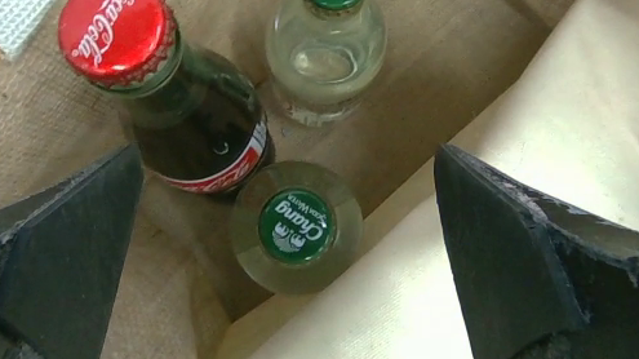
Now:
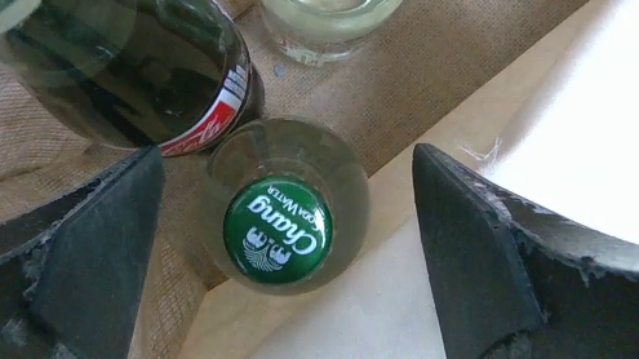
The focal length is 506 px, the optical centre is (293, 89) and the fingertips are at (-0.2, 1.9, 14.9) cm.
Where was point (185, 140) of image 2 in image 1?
[225, 175]
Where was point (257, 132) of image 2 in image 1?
[274, 170]
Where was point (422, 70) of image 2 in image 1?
[403, 127]
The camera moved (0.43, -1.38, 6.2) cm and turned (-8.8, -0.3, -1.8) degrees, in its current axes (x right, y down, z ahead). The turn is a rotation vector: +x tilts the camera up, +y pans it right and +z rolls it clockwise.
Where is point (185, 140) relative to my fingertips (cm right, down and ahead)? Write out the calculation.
Same point in image 1: (225, 175)
Lens distortion: small
Corrected for the turn = (225, 175) rotated by (8.8, 0.3, 1.8) degrees = (227, 94)
Disparity in y = 94 - 140 = -46 px
Pixels from centre = 94 - 89 = 5 px
Depth = (focal length * move down - pixels from centre * move ahead) / disparity = (506 * (-1.38) - 5 * 6.2) / (-46) = (-698.28 - 31) / (-46) = -729.28 / (-46) = 15.9 cm
Right of the camera = (x - centre x) * depth / focal length = (185 - 293) * 15.9 / 506 = -3.4 cm
Down from the camera = (y - centre y) * depth / focal length = (140 - 89) * 15.9 / 506 = 1.6 cm
Offset = (right, down, depth) - fingertips = (-3.4, 1.6, 15.9) - (-0.2, 1.9, 14.9) = (-3.2, -0.3, 1.0) cm
Would closing now pinch that exact spot? maybe
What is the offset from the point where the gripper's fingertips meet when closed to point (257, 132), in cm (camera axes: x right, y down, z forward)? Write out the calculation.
Same point in image 1: (274, 170)
Lens distortion: small
Corrected for the turn = (274, 170) rotated by (8.8, 0.3, 1.8) degrees = (276, 91)
Disparity in y = 91 - 132 = -41 px
Pixels from centre = 91 - 89 = 2 px
Depth = (focal length * move down - pixels from centre * move ahead) / disparity = (506 * (-1.38) - 2 * 6.2) / (-41) = (-698.28 - 12.4) / (-41) = -710.68 / (-41) = 17.3 cm
Right of the camera = (x - centre x) * depth / focal length = (257 - 293) * 17.3 / 506 = -1.2 cm
Down from the camera = (y - centre y) * depth / focal length = (132 - 89) * 17.3 / 506 = 1.5 cm
Offset = (right, down, depth) - fingertips = (-1.2, 1.5, 17.3) - (-0.2, 1.9, 14.9) = (-1.0, -0.4, 2.4) cm
Would closing now pinch that exact spot? no
